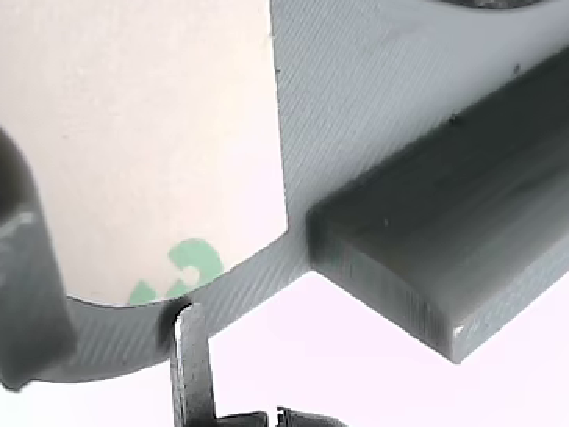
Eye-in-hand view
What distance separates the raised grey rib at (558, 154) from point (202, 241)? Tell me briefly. Around 1.8 inches, point to point.
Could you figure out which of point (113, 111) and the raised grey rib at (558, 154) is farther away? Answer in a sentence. The raised grey rib at (558, 154), it's more distant.
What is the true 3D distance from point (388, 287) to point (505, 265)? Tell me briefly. About 0.5 inches.
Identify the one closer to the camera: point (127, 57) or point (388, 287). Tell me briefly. Should be point (127, 57).
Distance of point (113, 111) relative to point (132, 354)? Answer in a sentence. It comes to 1.1 inches.
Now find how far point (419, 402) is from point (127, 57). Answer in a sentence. I'd say 8.3 inches.
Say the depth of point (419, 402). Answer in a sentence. I'd estimate 11.1 inches.
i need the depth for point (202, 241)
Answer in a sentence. That's 4.1 inches.
